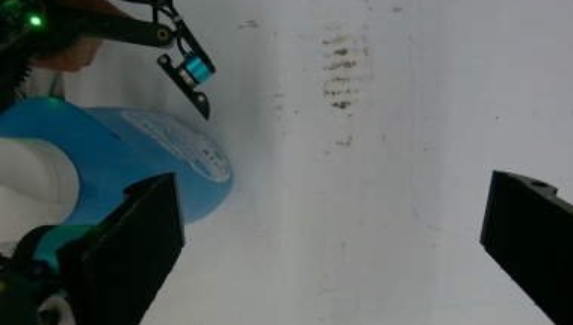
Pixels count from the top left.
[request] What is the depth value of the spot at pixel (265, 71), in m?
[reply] About 0.286 meters.
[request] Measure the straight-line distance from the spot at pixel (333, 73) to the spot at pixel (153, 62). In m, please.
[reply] About 0.155 meters.
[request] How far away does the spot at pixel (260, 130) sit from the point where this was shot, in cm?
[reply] About 29.0 centimeters.
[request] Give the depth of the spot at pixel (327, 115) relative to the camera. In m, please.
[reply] About 0.289 meters.
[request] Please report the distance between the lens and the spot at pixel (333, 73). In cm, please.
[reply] About 28.6 centimeters.
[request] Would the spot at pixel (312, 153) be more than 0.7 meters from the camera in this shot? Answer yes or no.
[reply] No.
